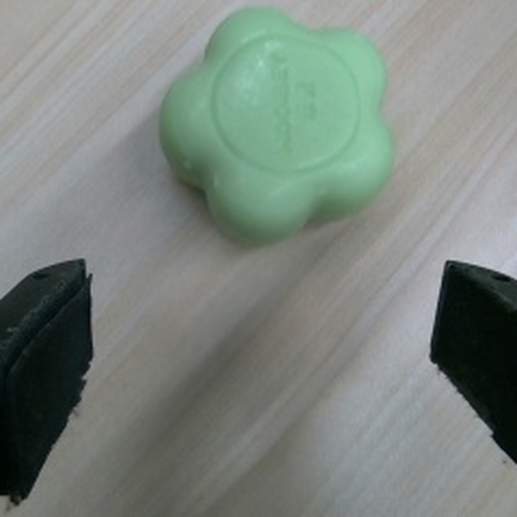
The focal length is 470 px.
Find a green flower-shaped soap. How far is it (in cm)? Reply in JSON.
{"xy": [276, 141], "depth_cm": 11.9}
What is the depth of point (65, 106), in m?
0.157
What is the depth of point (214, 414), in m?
0.144
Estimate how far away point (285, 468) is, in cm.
14.3
